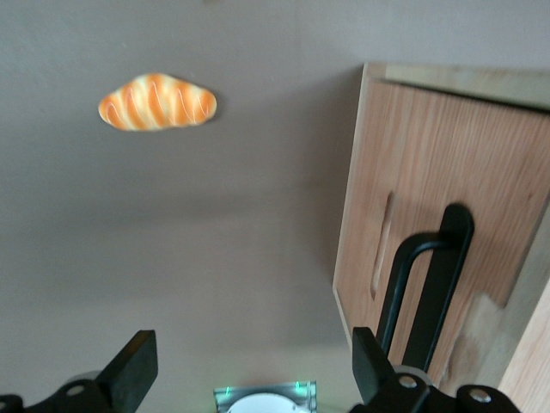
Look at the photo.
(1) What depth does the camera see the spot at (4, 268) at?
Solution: 505 mm
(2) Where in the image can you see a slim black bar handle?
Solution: (427, 288)
